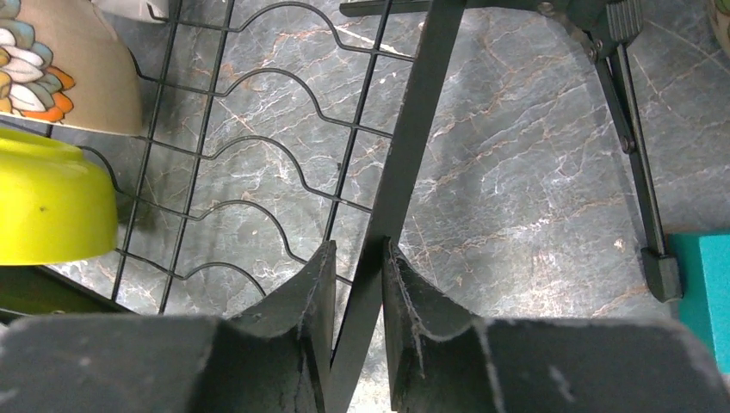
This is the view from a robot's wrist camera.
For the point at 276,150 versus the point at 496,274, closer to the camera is the point at 496,274.
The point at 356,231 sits 203 mm from the camera.
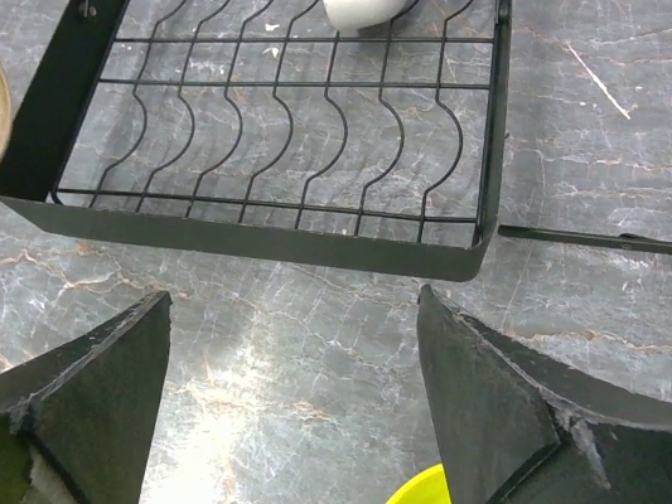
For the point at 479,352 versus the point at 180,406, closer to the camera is the point at 479,352.
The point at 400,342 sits 310 mm from the camera.
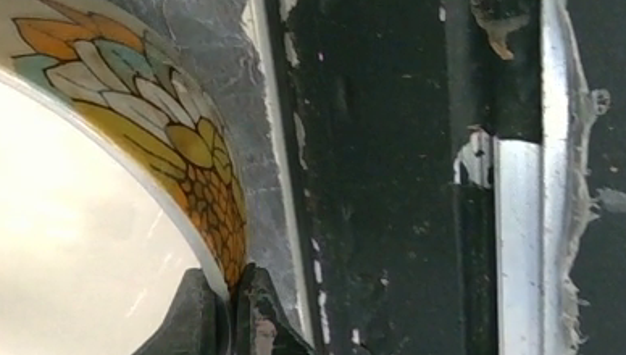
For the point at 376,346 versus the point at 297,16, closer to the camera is the point at 297,16.
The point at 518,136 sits 166 mm from the camera.
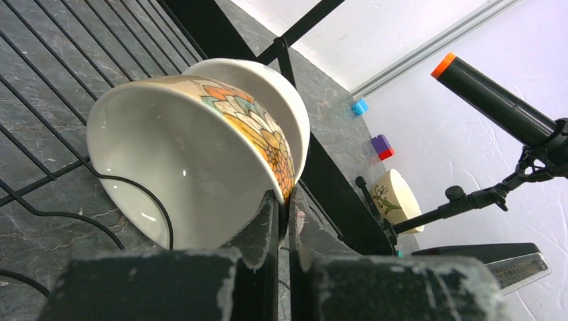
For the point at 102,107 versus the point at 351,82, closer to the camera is the point at 102,107.
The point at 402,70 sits 778 mm from the camera.
